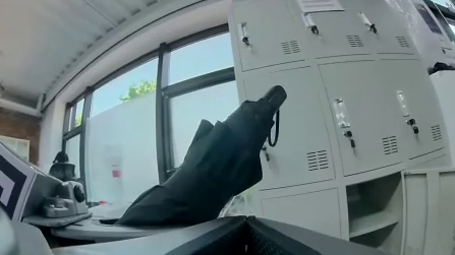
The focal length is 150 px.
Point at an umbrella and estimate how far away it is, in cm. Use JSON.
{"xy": [212, 169], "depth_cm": 13.2}
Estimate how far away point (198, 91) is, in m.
1.385
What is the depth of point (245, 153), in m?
0.146
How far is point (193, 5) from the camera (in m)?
1.215
